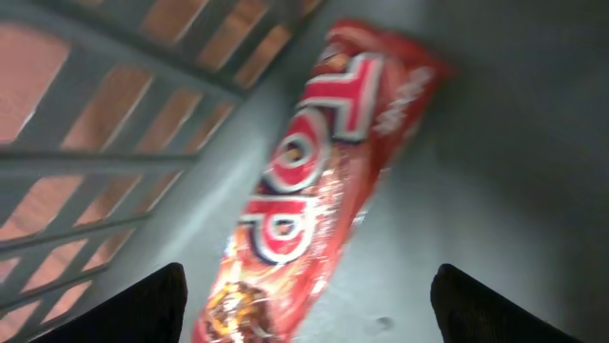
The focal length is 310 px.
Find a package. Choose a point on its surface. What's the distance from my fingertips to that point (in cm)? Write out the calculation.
Where the fingertips would meet: pixel (302, 281), depth: about 9.5 cm
Package: pixel (379, 75), depth: about 11.0 cm
Forward = object depth - fingertip depth = 11.0 - 9.5 = 1.5 cm
Right of the fingertips: about 2.7 cm
Down from the fingertips: about -6.8 cm
Total distance = sqrt(forward^2 + right^2 + down^2) = sqrt(1.5^2 + 2.7^2 + (-6.8)^2) = 7.5 cm
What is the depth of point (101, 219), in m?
0.113
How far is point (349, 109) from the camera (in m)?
0.111
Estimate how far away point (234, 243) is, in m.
0.124
